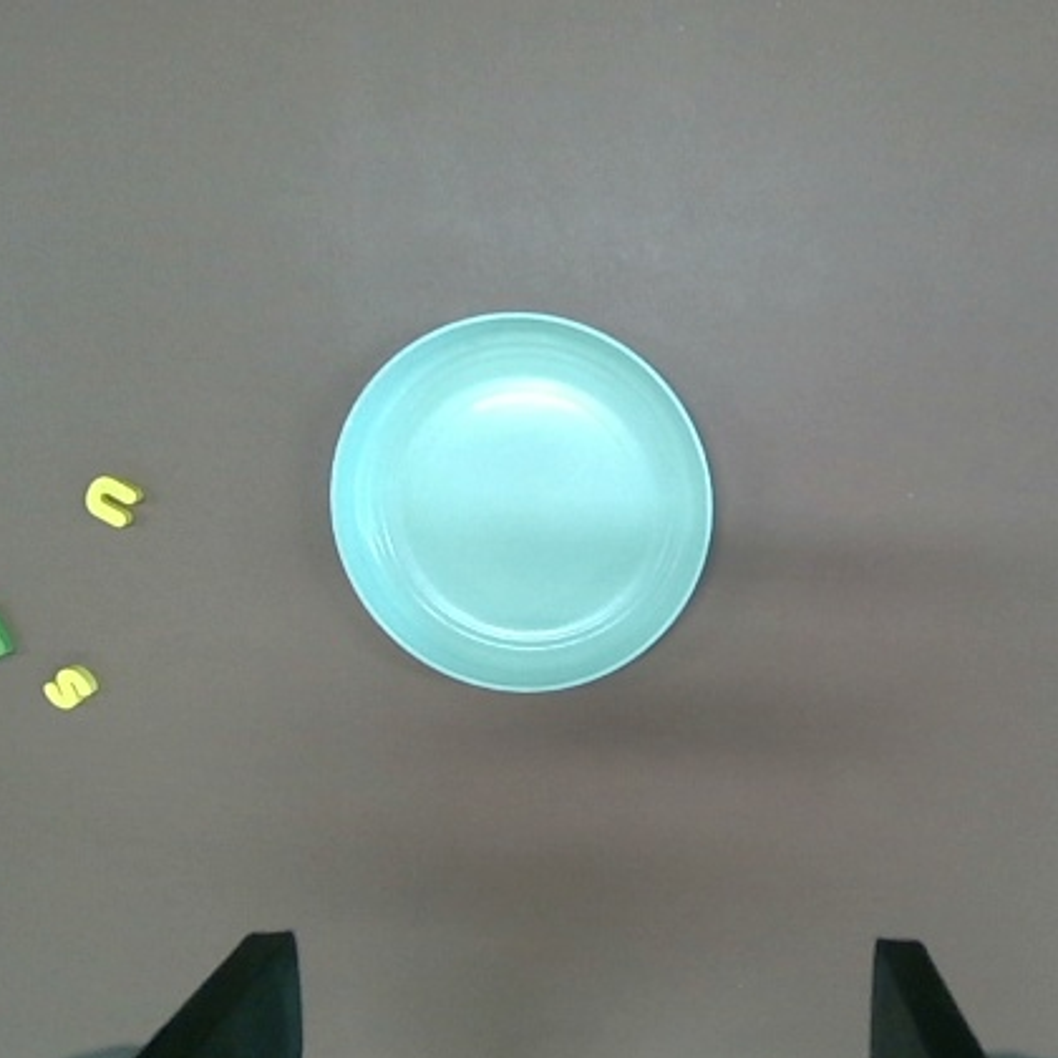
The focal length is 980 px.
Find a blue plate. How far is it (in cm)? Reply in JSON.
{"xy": [517, 479], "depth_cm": 52.7}
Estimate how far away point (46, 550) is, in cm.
54.0
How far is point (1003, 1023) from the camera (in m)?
0.596
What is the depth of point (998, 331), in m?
0.510
